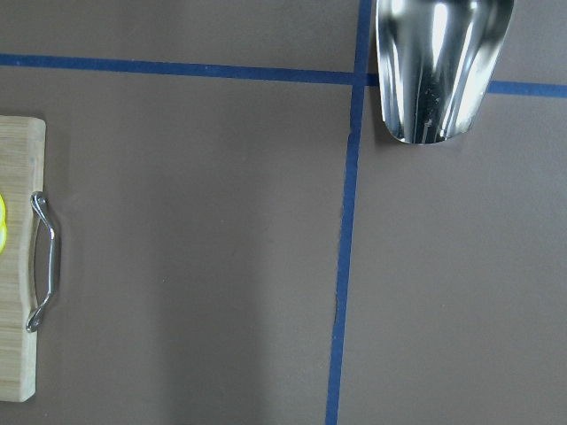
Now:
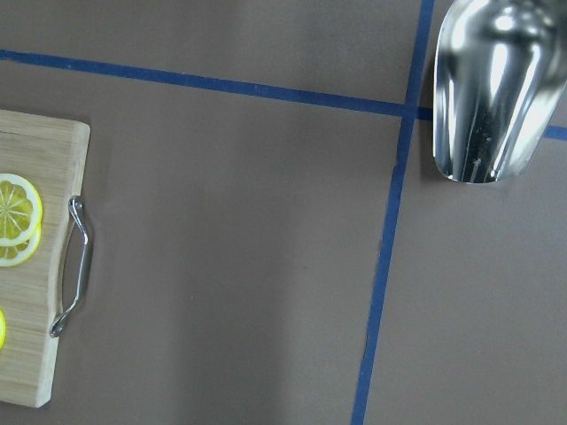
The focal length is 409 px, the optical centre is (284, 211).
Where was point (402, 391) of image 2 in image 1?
[375, 351]
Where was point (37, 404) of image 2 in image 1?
[22, 398]
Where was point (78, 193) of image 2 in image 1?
[40, 189]
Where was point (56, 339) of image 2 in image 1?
[34, 334]
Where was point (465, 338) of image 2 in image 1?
[430, 294]
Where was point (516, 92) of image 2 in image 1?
[459, 51]
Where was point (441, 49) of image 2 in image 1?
[381, 14]
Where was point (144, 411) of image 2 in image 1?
[129, 395]
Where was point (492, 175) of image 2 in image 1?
[441, 135]
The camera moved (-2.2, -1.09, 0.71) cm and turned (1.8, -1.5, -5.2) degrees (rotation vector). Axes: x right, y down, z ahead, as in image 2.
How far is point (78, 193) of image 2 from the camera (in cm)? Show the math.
Match in image 1: (40, 189)
Lens distortion: small
Corrected for the turn = (40, 189) rotated by (-1.8, 1.5, 5.2) degrees = (57, 181)
Parallax in x = 57 - 78 = -21 px
Pixels from centre = 57 - 284 = -227 px
Depth = (focal length * move right - pixels from centre * move ahead) / parallax = (409 * (-2.2) - (-227) * 0.71) / (-21) = (-899.8 - (-161.17)) / (-21) = -738.63 / (-21) = 35.2 cm
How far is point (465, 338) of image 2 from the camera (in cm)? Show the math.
Match in image 1: (430, 294)
Lens distortion: small
Corrected for the turn = (430, 294) rotated by (-1.8, 1.5, 5.2) degrees = (434, 322)
Parallax in x = 434 - 465 = -31 px
Pixels from centre = 434 - 284 = 150 px
Depth = (focal length * move right - pixels from centre * move ahead) / parallax = (409 * (-2.2) - 150 * 0.71) / (-31) = (-899.8 - 106.5) / (-31) = -1006.3 / (-31) = 32.5 cm
